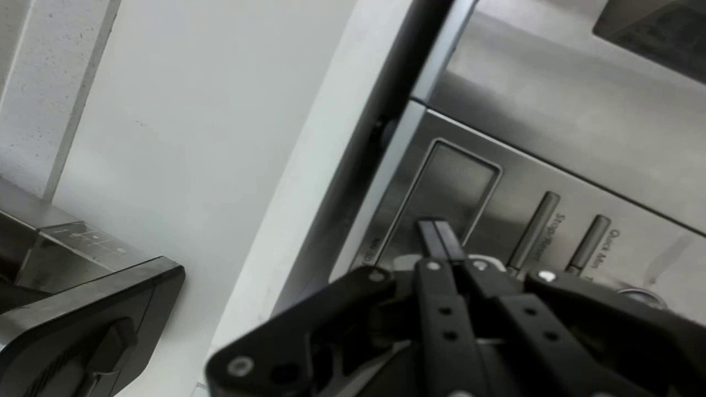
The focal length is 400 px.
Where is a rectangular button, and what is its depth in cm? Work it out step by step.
Pixel: (602, 222)
Opposite edges: (576, 267), (605, 216)
Size in pixels = √((605 − 576)² + (267 − 216)²) = 59 px
Physical size ≈ 2.3 cm
Depth = focal length × physical size / size in pixels = 400 × 2.3 / 59 = 15.6 cm
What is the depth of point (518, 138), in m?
0.162
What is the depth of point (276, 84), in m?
0.518
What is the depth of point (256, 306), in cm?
17.0
